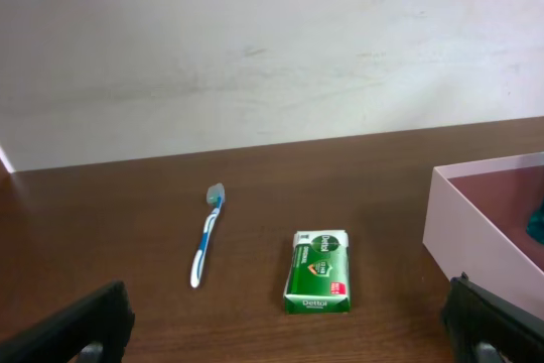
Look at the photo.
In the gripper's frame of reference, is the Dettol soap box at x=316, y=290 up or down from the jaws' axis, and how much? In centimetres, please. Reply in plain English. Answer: In gripper coordinates, the vertical correction needed to align with the Dettol soap box at x=316, y=290 is 13.4 centimetres down.
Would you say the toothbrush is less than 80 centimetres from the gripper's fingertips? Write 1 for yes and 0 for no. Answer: 1
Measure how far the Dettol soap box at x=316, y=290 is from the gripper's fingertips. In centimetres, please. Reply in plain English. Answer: The separation between the fingertips and the Dettol soap box measures 19.5 centimetres.
